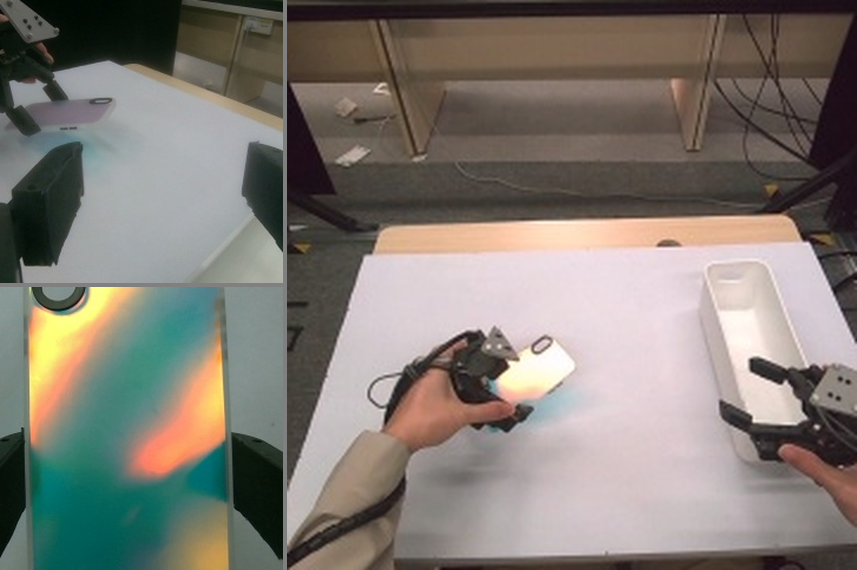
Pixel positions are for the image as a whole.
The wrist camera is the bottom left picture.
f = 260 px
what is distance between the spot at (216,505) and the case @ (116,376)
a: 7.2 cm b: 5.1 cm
b
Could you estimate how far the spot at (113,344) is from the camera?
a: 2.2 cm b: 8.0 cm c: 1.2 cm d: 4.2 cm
b
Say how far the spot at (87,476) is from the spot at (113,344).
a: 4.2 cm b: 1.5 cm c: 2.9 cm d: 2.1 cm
a
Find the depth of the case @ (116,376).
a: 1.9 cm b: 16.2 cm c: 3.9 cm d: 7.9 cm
d
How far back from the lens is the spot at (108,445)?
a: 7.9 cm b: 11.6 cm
a
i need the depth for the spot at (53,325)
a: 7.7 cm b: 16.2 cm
a
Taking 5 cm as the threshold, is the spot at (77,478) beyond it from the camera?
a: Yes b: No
a
